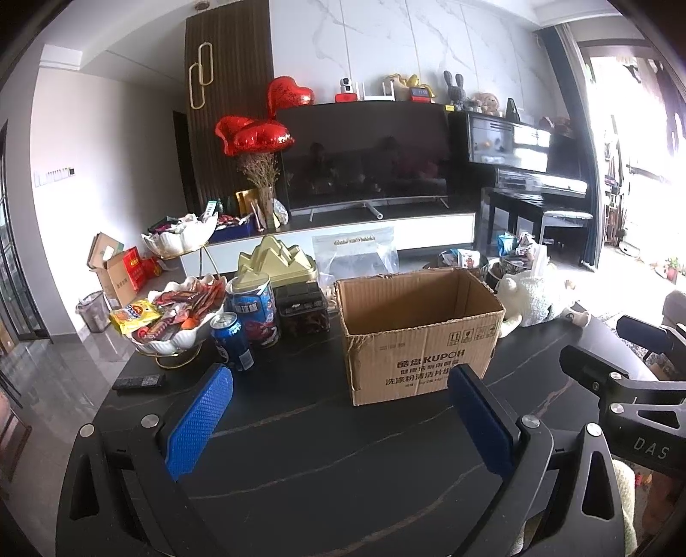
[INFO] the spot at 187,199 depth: 3.3m
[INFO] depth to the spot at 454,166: 1.6m
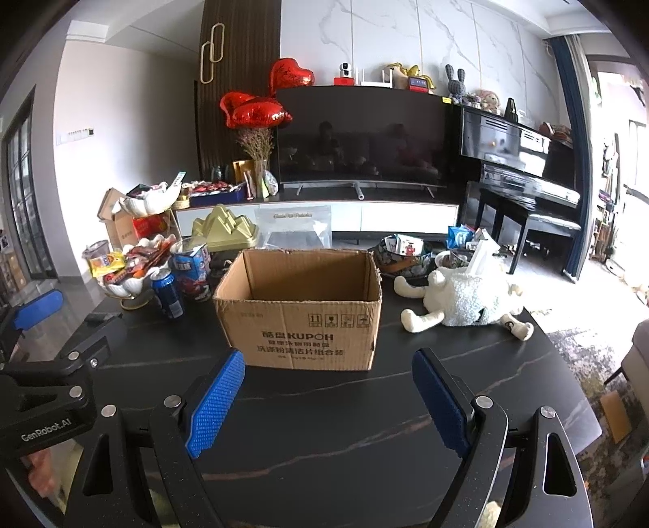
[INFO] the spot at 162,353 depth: 0.4m
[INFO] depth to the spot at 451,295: 0.4m
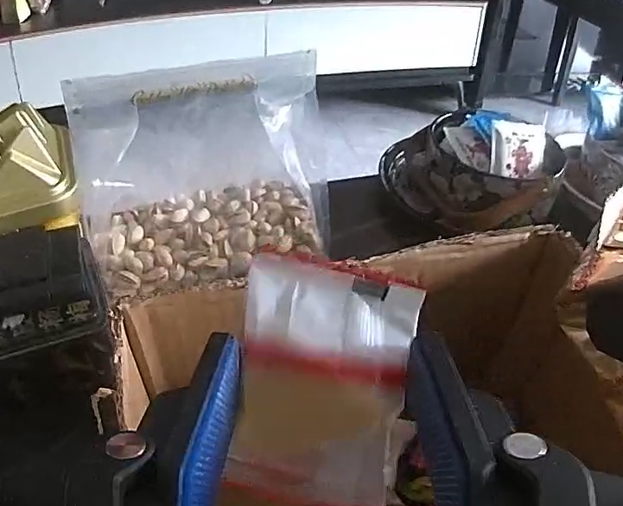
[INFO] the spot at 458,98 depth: 1.6m
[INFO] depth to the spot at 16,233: 0.4m
